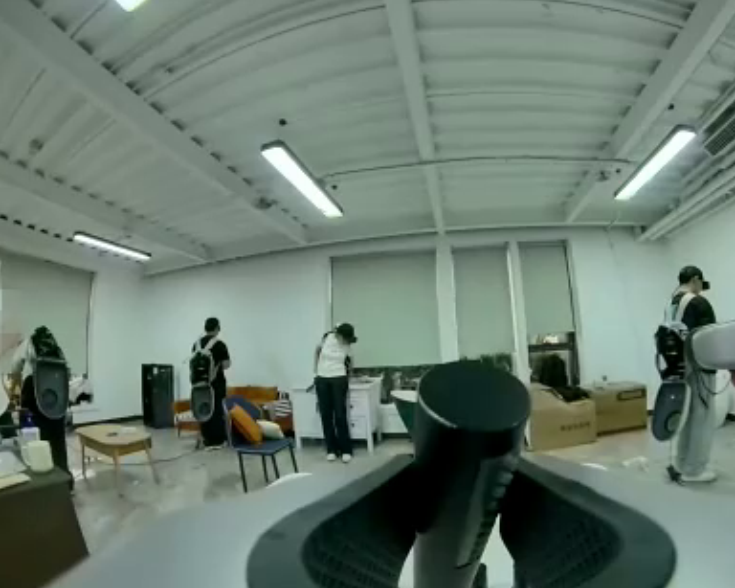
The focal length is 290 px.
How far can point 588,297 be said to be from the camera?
2.972 metres

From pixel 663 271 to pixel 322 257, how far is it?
4.899 metres

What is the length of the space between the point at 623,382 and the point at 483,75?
355.5cm

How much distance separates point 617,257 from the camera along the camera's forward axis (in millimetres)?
2916

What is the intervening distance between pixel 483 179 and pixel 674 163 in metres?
2.069

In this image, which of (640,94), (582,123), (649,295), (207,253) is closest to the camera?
(640,94)

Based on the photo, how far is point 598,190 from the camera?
7.526 feet

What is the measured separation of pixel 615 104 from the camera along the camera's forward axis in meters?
1.422

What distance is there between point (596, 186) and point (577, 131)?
30.23 inches

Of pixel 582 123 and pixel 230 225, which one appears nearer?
pixel 582 123

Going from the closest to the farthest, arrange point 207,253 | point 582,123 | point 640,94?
point 640,94 < point 582,123 < point 207,253

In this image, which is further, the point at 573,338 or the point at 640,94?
the point at 573,338

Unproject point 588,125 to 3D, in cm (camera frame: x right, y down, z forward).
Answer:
(166.8, -143.4, 171.0)

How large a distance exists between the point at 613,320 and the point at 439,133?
3.110m

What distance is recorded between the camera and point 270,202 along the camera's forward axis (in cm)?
271.2

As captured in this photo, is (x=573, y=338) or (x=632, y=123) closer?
(x=632, y=123)

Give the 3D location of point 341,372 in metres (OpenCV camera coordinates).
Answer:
(-0.297, 0.839, 3.122)

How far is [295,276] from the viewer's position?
4.331 m

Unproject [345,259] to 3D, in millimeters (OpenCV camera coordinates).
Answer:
(-321, -493, 4245)

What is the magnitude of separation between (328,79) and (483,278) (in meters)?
2.860

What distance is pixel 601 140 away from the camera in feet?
5.983

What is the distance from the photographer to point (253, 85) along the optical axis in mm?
1763

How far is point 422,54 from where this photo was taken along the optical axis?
58.20 inches
